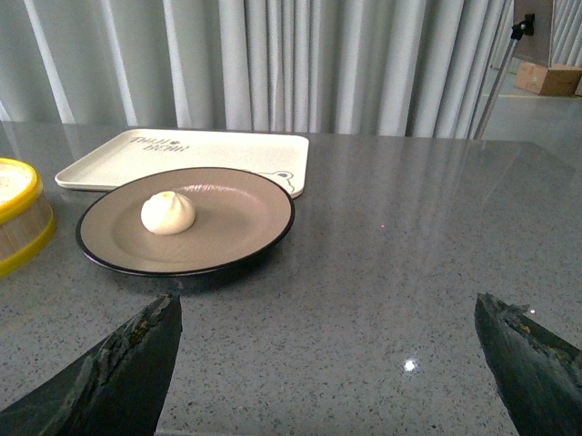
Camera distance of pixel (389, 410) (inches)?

10 inches from the camera.

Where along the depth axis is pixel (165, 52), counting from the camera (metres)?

Looks like 0.75 metres.

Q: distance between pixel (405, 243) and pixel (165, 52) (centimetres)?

Somewhere around 64 centimetres.

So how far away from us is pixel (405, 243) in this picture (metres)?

Pixel (405, 243) sits about 0.43 metres away.

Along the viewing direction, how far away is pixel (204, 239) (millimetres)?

Looks like 385 millimetres.

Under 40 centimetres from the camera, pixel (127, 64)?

Nope.

